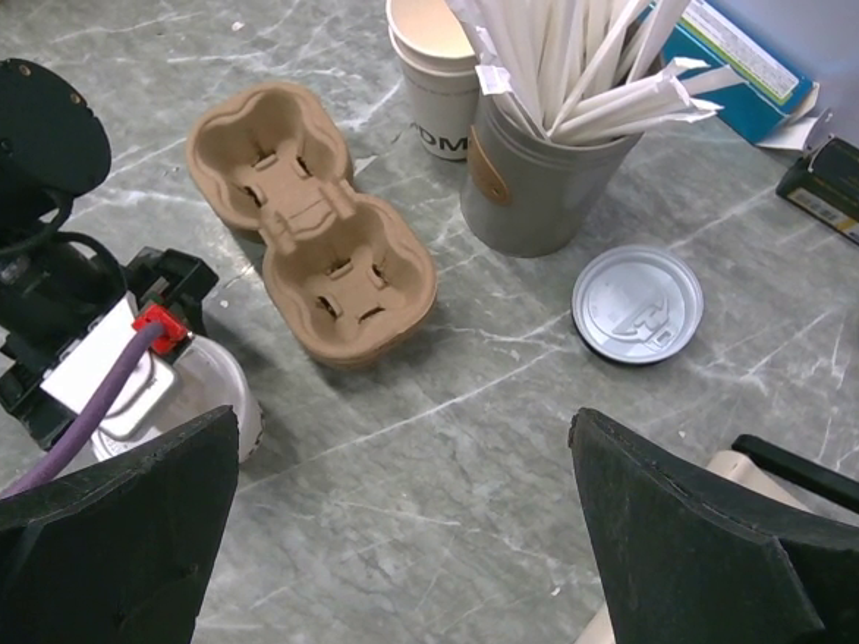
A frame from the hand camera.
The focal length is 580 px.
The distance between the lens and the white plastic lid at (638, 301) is 17.3 in.
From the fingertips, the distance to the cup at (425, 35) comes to 12.1 in.
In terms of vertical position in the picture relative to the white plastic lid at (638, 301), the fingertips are further down.
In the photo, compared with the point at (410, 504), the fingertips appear higher.
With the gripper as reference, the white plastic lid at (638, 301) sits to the right.
